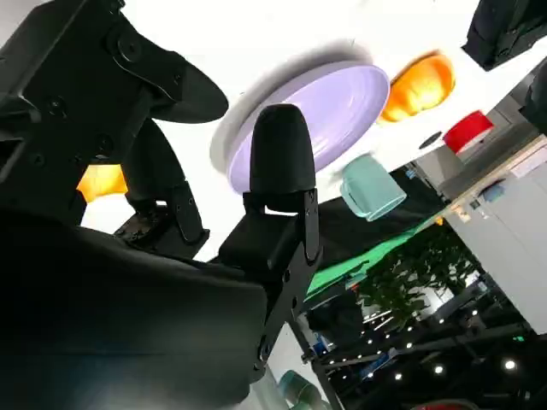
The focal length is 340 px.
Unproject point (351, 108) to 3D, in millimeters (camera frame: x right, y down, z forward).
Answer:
(92, -112, 391)

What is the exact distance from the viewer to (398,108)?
1.320ft

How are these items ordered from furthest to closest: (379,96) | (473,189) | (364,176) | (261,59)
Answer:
(473,189) → (364,176) → (379,96) → (261,59)

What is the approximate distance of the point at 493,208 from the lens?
2.086 meters

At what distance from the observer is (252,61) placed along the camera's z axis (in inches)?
9.90

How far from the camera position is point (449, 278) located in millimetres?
2719

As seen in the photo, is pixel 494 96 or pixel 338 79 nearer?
pixel 338 79

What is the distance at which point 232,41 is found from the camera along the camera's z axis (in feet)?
0.742

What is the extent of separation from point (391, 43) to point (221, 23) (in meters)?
0.196

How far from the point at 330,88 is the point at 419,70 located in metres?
0.123

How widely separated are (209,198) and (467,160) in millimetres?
1838

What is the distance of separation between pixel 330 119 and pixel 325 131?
0.021 meters

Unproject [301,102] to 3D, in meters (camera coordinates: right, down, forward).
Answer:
(0.027, -0.099, 0.327)

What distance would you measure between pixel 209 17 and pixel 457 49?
0.353 m

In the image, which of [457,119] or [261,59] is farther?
[457,119]

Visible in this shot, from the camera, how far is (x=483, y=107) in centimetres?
70.8

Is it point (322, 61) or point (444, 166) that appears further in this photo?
point (444, 166)

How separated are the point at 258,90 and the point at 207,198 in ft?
0.535

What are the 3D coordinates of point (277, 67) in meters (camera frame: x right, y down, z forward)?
(0.003, -0.112, 0.271)

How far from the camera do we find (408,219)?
1.077m

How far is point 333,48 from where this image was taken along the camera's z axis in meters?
0.288

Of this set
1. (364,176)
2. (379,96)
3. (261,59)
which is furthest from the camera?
(364,176)

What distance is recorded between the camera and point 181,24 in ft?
0.645
